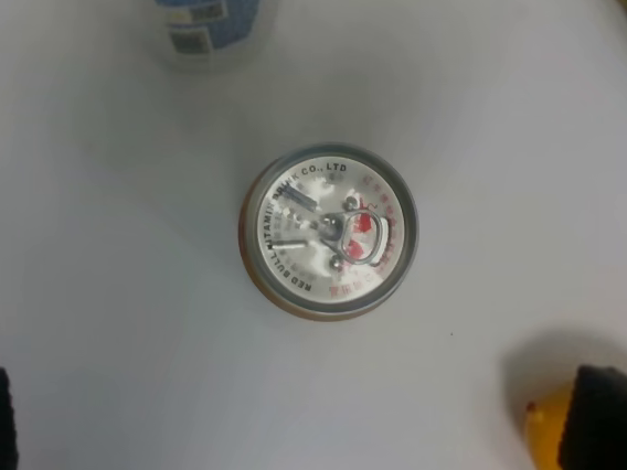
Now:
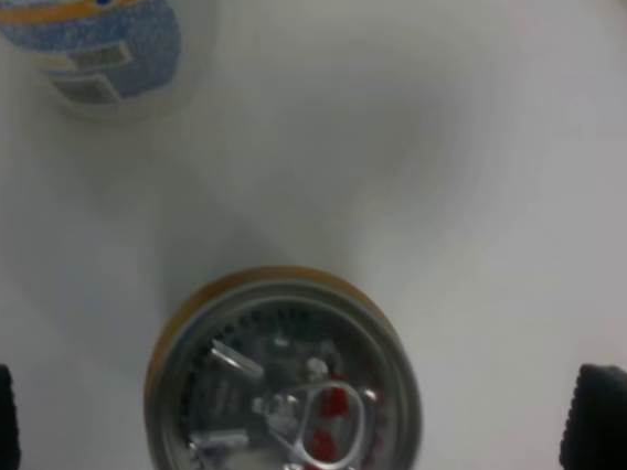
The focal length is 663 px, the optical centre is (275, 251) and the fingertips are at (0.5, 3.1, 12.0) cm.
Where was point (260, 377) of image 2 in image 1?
[314, 208]
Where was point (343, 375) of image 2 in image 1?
[368, 206]
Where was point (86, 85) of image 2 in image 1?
[193, 36]
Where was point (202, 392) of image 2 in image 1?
[277, 216]
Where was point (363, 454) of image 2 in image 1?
[381, 254]
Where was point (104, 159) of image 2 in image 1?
[195, 99]
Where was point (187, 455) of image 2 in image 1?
[269, 253]
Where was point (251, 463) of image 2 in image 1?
[309, 260]
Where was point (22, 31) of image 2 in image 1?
out of view
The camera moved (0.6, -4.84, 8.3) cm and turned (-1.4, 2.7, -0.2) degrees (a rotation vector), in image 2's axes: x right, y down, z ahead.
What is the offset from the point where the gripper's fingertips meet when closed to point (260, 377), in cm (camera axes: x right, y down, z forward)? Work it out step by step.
In image 1: (314, 208)
Lens distortion: small
Without the rotation = (314, 208) rotated by (1.4, -2.7, 0.2) degrees = (283, 192)
Parallax in y = 192 - 377 = -185 px
Pixels from centre = 192 - 251 = -59 px
Depth = (focal length * move down - pixels from centre * move ahead) / parallax = (663 * (-4.84) - (-59) * 8.3) / (-185) = (-3208.92 - (-489.7)) / (-185) = -2719.22 / (-185) = 14.7 cm
Right of the camera = (x - centre x) * depth / focal length = (260 - 275) * 14.7 / 663 = -0.3 cm
Down from the camera = (y - centre y) * depth / focal length = (377 - 251) * 14.7 / 663 = 2.8 cm
From the fingertips = (right, down, depth) - fingertips = (-0.3, 2.8, 14.7) - (0.5, 3.1, 12.0) = (-0.8, -0.3, 2.7) cm
Is that point where the fingertips would close? no
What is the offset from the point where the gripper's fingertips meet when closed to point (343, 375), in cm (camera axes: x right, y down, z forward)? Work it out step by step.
In image 1: (368, 206)
Lens distortion: small
Without the rotation = (368, 206) rotated by (1.4, -2.7, 0.2) degrees = (337, 190)
Parallax in y = 190 - 375 = -185 px
Pixels from centre = 190 - 251 = -61 px
Depth = (focal length * move down - pixels from centre * move ahead) / parallax = (663 * (-4.84) - (-61) * 8.3) / (-185) = (-3208.92 - (-506.3)) / (-185) = -2702.62 / (-185) = 14.6 cm
Right of the camera = (x - centre x) * depth / focal length = (343 - 275) * 14.6 / 663 = 1.5 cm
Down from the camera = (y - centre y) * depth / focal length = (375 - 251) * 14.6 / 663 = 2.7 cm
From the fingertips = (right, down, depth) - fingertips = (1.5, 2.7, 14.6) - (0.5, 3.1, 12.0) = (1.0, -0.4, 2.6) cm
Is that point where the fingertips would close? no
